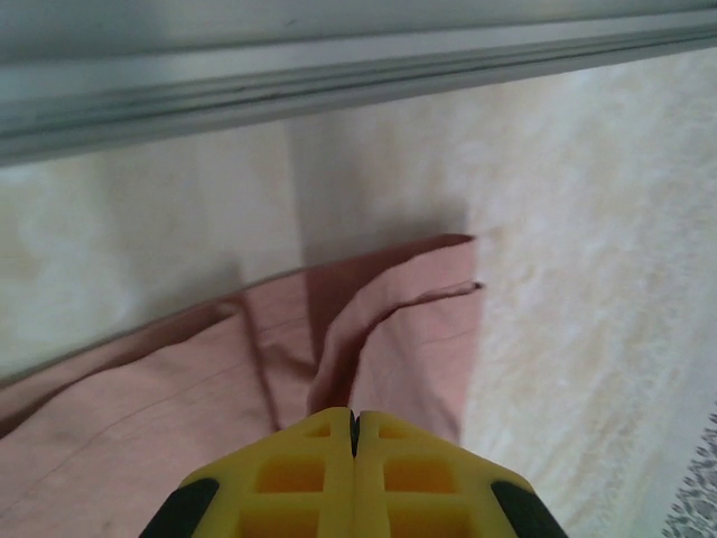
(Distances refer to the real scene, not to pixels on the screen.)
dist the point at (307,22) to the point at (513,447):
0.321 metres.
the point at (307,22) z-depth:
0.141 metres.
range to the point at (230,287):
0.155 metres.
the point at (30,45) distance from lens:
0.105 metres.
camera-to-point at (540,416) distance:
0.344 metres.
the point at (513,447) camera range:
0.335 metres.
the point at (375,469) distance from lens:
0.067 metres.
the point at (50,131) distance to camera:
0.112 metres.
